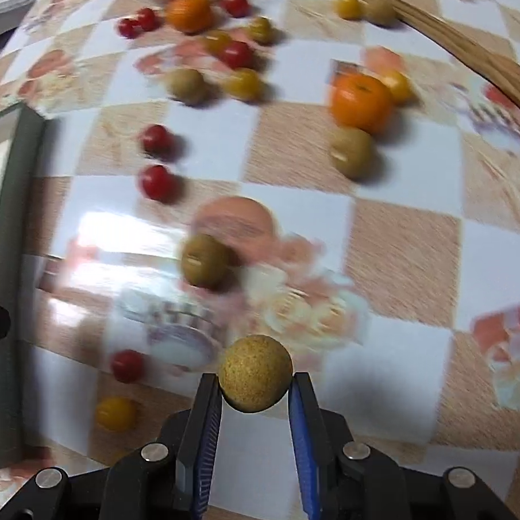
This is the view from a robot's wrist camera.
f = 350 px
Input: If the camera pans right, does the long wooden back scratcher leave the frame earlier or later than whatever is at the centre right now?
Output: later
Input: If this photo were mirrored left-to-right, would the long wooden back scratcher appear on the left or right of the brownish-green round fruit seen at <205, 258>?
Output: left
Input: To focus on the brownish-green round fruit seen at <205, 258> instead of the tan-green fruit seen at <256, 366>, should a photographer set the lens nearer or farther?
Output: farther
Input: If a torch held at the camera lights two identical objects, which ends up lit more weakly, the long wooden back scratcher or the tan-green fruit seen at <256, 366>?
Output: the long wooden back scratcher
